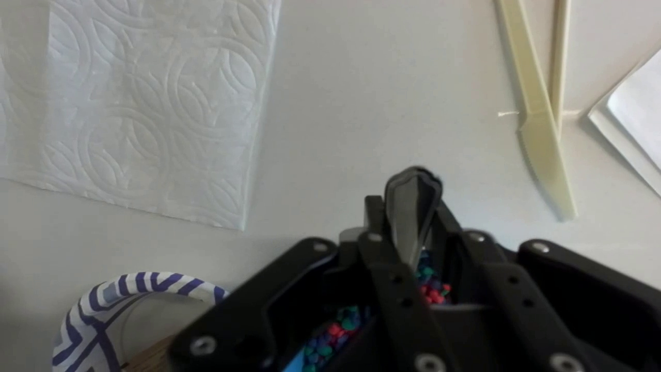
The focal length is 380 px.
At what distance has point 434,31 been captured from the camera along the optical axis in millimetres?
204

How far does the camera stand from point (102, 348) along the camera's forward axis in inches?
9.62

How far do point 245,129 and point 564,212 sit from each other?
19.3 centimetres

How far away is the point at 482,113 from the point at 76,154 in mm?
247

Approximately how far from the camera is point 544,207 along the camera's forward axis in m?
0.222

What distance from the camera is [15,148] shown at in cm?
24.1

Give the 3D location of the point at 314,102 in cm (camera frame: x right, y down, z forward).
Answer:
(-1.1, -4.9, 21.8)

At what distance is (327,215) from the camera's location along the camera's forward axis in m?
0.234

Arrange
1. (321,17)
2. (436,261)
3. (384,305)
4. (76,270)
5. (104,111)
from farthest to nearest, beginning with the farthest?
(76,270) → (104,111) → (321,17) → (436,261) → (384,305)

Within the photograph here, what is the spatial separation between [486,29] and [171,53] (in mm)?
176

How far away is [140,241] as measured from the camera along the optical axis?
0.250 metres

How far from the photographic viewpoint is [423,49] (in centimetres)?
20.7

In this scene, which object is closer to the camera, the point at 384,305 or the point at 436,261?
the point at 384,305

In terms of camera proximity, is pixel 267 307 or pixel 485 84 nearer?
pixel 267 307

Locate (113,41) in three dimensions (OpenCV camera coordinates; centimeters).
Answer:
(-12.8, -8.5, 22.0)

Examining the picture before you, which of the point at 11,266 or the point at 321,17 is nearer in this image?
the point at 321,17

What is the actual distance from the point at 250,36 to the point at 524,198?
18.3cm

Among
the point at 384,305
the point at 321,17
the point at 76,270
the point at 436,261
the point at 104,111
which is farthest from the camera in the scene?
the point at 76,270

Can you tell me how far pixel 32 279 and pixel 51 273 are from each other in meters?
0.016

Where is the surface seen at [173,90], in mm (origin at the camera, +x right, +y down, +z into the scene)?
(-94, -57, 223)

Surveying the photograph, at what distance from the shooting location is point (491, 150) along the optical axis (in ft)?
0.710

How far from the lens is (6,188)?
0.249 m

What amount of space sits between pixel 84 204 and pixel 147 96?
0.086 metres
